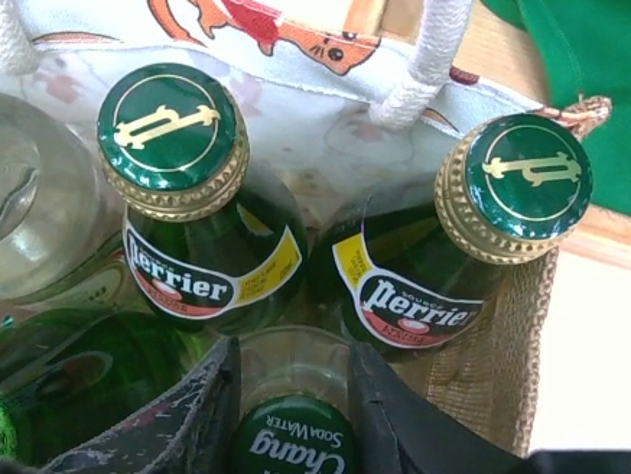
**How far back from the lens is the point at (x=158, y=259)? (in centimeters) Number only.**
14.8

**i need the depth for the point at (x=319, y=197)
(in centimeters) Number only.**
25.0

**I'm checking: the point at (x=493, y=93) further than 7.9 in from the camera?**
nope

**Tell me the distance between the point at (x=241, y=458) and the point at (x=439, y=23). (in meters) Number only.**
0.099

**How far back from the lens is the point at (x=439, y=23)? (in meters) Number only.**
0.123

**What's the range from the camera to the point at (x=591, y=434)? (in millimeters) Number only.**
281

